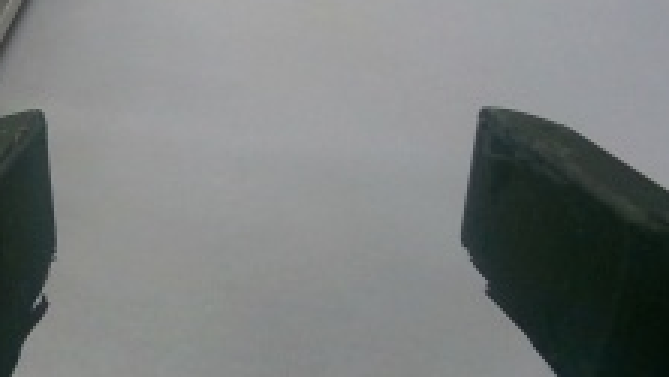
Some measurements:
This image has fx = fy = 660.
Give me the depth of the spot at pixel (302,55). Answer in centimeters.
23.5cm.
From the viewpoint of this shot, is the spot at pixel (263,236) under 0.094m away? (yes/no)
No.
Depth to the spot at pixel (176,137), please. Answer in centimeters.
20.6cm.
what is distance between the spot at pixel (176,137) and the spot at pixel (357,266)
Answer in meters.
0.071m.
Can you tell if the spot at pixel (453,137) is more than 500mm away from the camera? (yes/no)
No.
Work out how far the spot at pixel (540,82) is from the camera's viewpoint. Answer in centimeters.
23.4cm.
